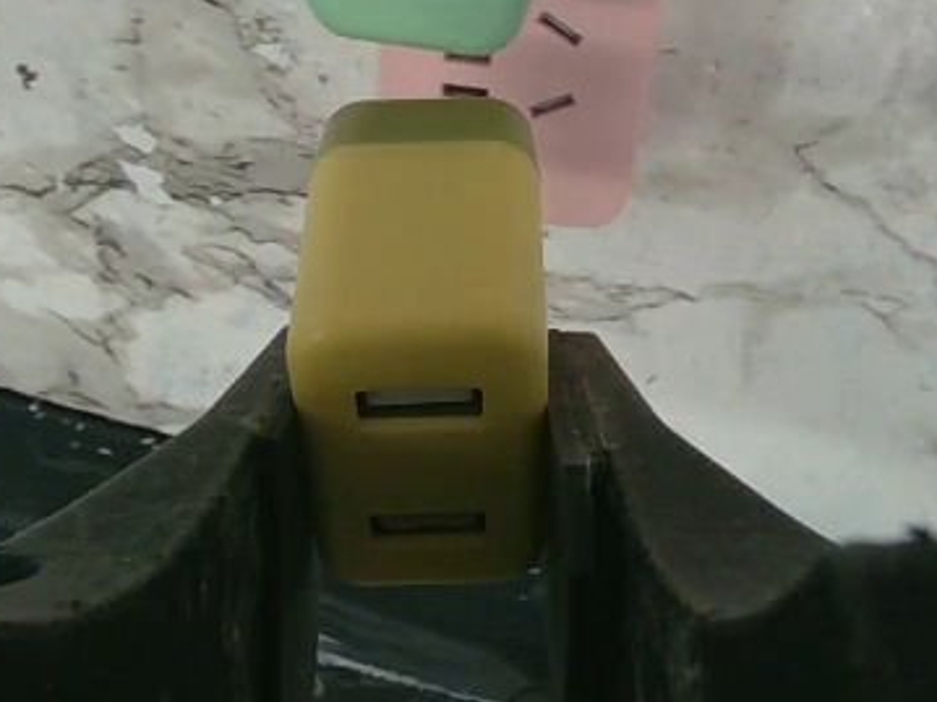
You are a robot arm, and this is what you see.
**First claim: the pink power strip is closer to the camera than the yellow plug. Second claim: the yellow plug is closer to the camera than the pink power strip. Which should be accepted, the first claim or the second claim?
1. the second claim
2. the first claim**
1

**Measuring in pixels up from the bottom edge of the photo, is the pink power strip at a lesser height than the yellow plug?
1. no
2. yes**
1

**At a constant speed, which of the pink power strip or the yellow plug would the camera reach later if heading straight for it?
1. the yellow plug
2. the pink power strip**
2

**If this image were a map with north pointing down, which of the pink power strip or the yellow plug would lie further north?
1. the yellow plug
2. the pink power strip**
1

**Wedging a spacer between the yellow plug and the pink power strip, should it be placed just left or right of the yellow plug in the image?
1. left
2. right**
2

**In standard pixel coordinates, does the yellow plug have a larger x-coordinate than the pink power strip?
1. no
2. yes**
1

